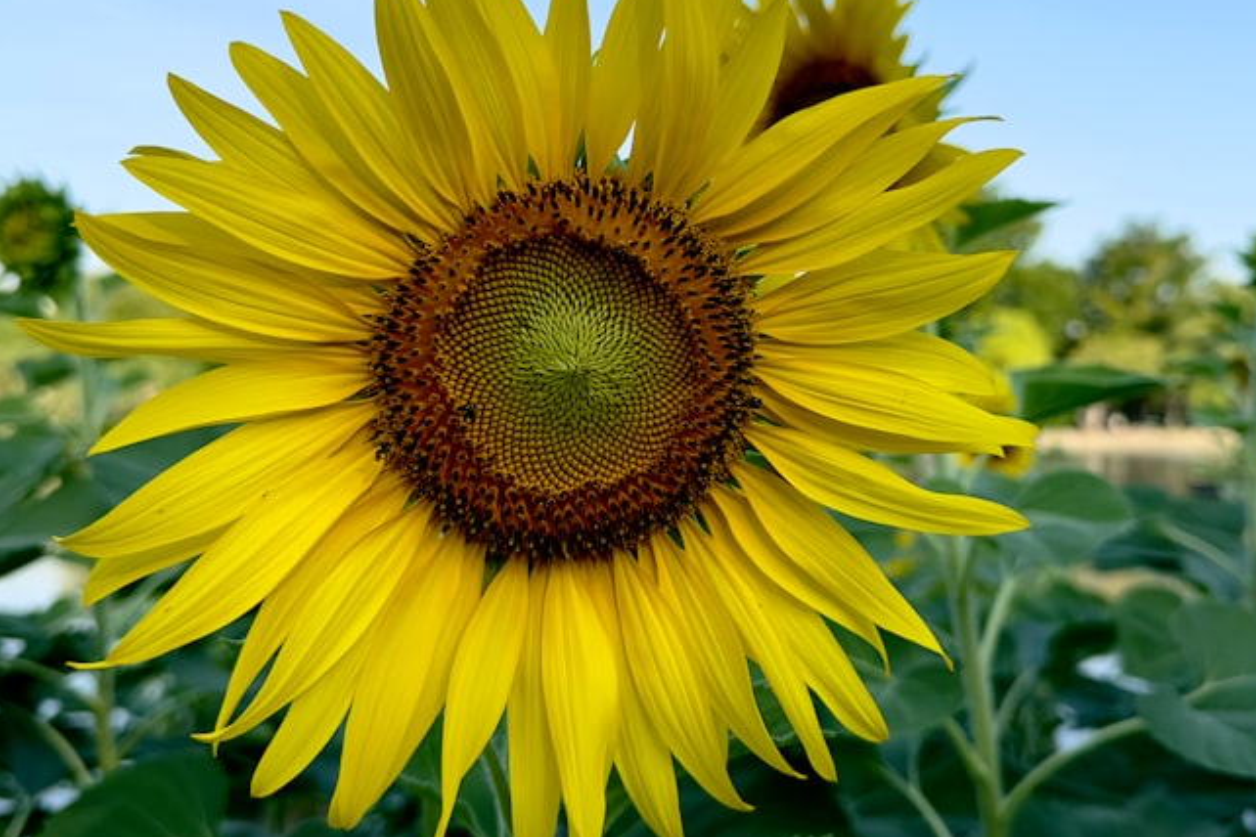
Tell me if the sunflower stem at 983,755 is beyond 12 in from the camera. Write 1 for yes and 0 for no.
1

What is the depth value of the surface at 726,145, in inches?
Its depth is about 14.7 in.

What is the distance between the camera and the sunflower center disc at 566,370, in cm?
The sunflower center disc at 566,370 sits about 38.8 cm away.

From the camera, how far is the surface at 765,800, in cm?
It's roughly 52.8 cm from the lens.

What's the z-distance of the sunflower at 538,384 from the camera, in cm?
39.2 cm, roughly.

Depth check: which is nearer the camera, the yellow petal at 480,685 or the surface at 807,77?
The yellow petal at 480,685 is closest.

